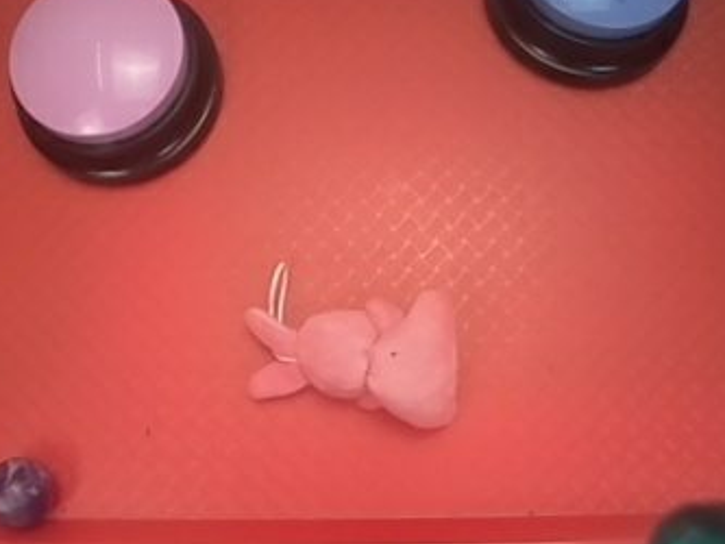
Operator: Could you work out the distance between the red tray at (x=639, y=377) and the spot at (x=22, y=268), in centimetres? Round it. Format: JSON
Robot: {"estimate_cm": 26}
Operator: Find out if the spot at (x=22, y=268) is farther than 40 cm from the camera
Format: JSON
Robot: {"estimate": false}
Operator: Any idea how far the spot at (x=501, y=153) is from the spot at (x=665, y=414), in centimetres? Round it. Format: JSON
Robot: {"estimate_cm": 13}
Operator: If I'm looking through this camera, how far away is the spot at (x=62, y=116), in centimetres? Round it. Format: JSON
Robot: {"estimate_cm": 28}
